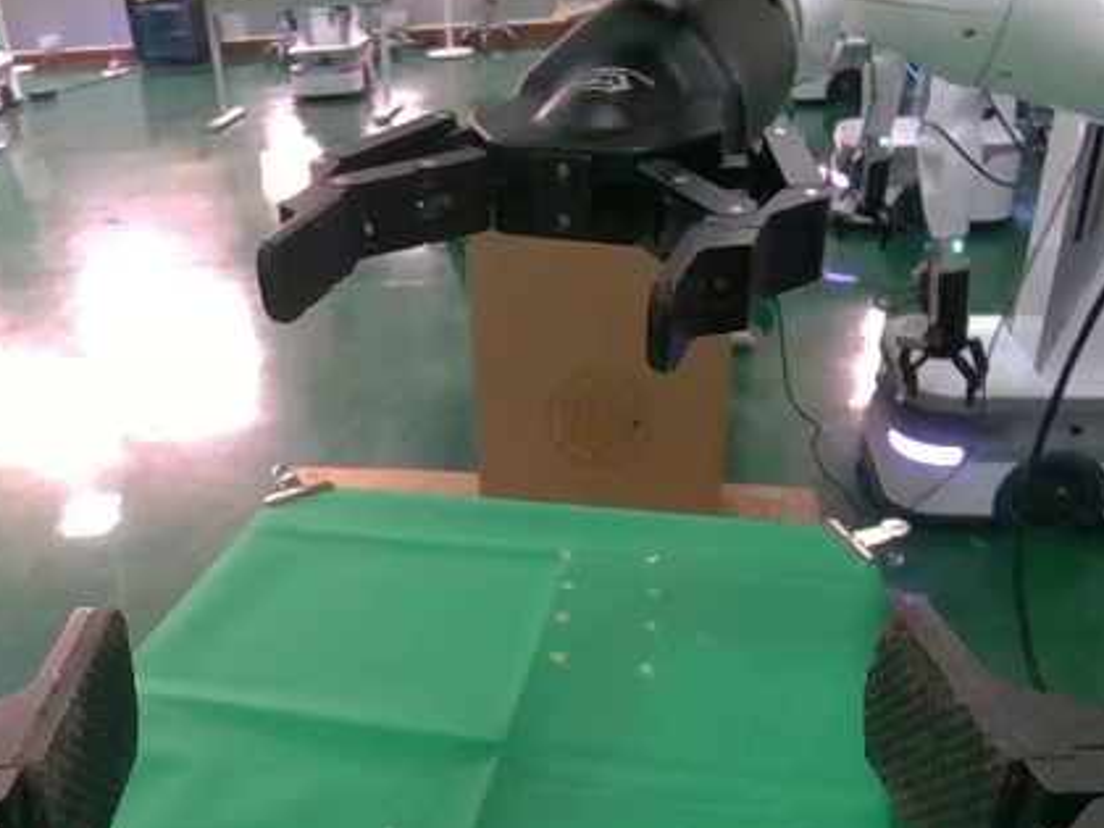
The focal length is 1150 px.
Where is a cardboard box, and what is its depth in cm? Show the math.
Position in the image: (598, 429)
Opposite edges: (476, 365), (728, 382)
Span in pixels = √((728 − 476)² + (382 − 365)²) = 253 px
Actual span ≈ 38.9 cm
Depth = focal length × actual span ÷ span in pixels = 1150 × 38.9 ÷ 253 = 176.8 cm
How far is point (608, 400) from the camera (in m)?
1.798
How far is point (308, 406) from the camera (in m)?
3.028
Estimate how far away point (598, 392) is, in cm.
179.2
